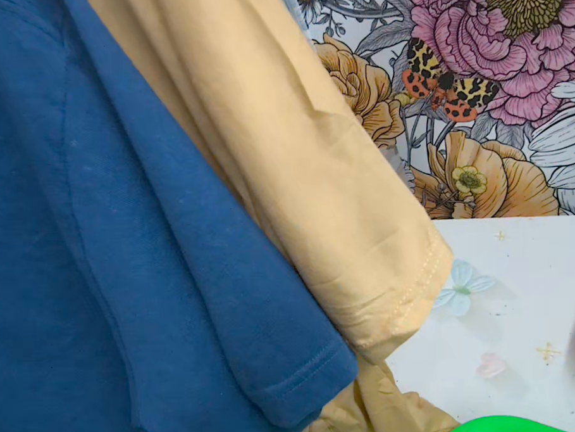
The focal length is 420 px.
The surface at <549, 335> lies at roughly 50.0cm from the camera.
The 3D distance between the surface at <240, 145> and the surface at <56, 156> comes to 7.2cm.
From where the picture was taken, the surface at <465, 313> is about 58.9cm away.
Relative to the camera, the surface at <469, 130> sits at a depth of 72.4cm.
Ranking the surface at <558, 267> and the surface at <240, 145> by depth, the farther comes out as the surface at <558, 267>.
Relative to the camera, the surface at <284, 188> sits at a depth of 19.6cm.
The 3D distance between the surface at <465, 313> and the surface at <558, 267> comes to 14.3cm.
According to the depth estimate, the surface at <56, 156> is 17.9cm from the camera.
